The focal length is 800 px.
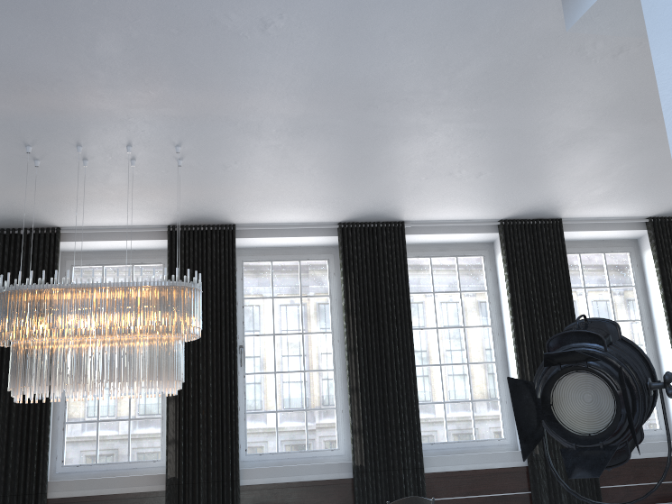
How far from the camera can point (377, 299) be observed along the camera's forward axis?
23.7 feet

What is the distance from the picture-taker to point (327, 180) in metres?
6.21

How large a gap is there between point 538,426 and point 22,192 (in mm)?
5021

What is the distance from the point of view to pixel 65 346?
526 centimetres

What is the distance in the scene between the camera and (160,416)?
711 centimetres

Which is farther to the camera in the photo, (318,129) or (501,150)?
(501,150)

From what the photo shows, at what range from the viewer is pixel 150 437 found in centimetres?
708

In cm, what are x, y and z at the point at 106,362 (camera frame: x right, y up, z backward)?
(-140, -67, -495)

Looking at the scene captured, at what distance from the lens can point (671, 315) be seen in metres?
7.50

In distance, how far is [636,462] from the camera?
718 cm

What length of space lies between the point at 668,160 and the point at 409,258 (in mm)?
2590

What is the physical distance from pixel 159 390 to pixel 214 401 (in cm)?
187

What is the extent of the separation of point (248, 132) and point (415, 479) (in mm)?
3398

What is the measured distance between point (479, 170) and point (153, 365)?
9.39 ft

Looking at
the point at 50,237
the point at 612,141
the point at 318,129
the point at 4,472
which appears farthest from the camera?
the point at 50,237

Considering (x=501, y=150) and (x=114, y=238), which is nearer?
(x=501, y=150)

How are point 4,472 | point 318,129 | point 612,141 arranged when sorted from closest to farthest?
point 318,129 → point 612,141 → point 4,472

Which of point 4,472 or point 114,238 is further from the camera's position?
point 114,238

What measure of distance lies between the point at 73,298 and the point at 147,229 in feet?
7.14

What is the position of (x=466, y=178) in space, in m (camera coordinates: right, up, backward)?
(1.04, 0.59, -6.33)

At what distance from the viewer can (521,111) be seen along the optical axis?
5114mm

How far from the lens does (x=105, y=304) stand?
4977 mm

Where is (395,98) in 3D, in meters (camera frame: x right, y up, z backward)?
(0.36, 0.94, -4.83)
